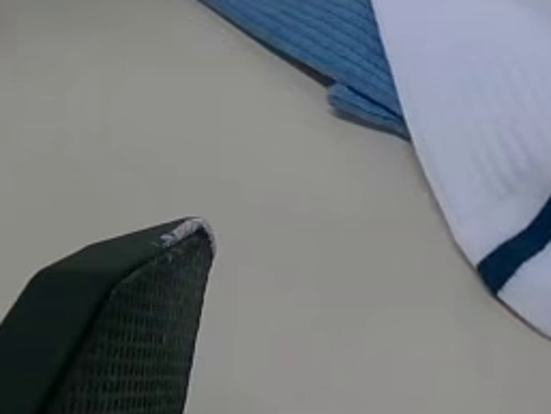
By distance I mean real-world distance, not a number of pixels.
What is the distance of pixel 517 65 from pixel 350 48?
4.7cm

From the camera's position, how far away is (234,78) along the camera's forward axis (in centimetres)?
23.1

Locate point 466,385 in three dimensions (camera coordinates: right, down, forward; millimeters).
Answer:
(38, 36, 168)

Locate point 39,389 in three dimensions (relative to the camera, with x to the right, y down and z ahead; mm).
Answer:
(-17, 14, 67)

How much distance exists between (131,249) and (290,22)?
0.531ft

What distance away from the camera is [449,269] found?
18.8 cm

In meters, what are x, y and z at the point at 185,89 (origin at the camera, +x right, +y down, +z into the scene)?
(-0.023, -0.031, 0.227)

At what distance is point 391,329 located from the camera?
0.177 metres

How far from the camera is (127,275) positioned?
8.1cm

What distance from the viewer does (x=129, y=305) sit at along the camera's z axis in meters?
0.081

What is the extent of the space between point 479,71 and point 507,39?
1.5cm

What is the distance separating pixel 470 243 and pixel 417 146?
30 mm

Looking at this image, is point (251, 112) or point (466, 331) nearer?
point (466, 331)

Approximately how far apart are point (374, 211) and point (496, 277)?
1.35 inches

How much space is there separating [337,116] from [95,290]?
15.2 cm

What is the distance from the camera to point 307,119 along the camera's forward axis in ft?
0.726

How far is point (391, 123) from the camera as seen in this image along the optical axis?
0.217 metres

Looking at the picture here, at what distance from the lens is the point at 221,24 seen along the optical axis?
248 mm

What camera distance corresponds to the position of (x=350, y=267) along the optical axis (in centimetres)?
18.8

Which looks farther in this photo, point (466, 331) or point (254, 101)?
point (254, 101)
